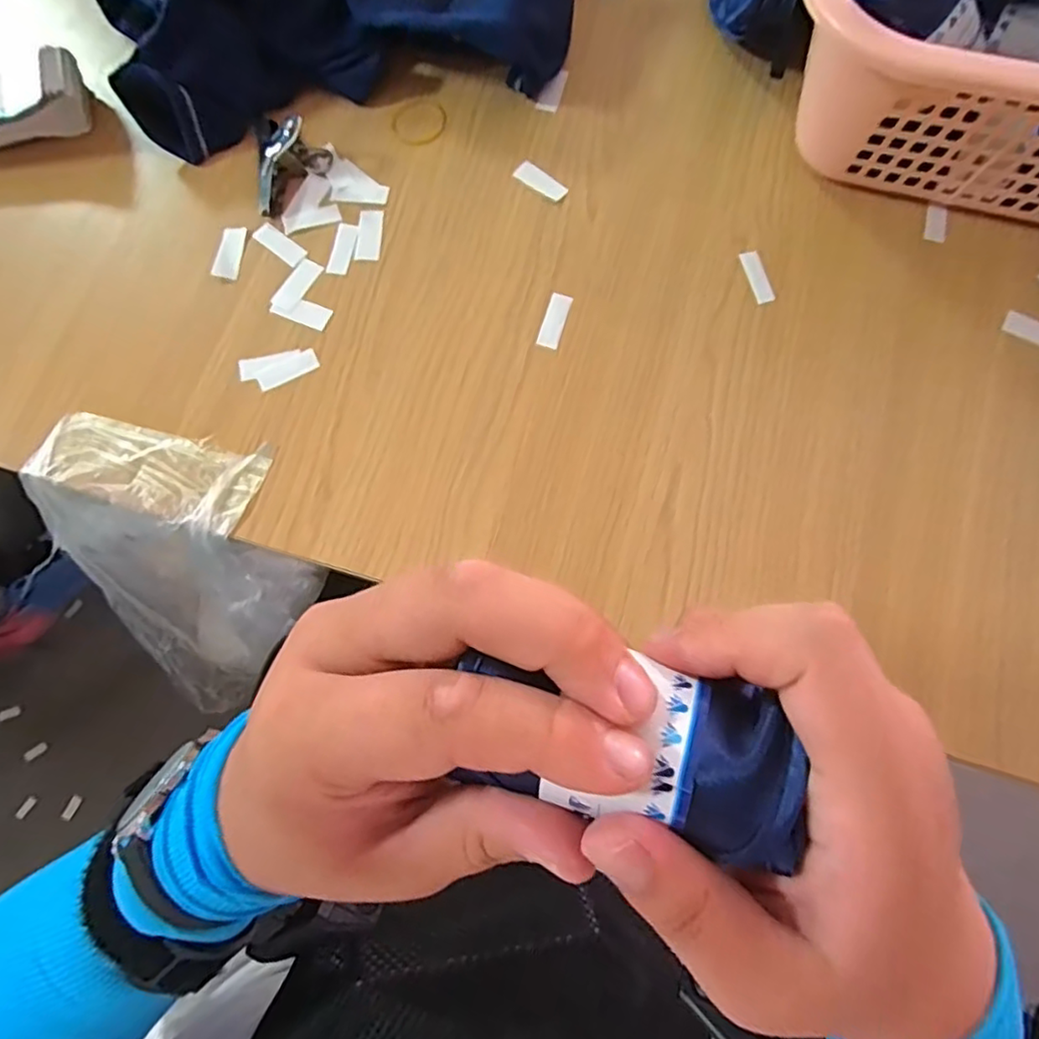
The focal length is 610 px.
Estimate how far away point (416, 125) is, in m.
0.38
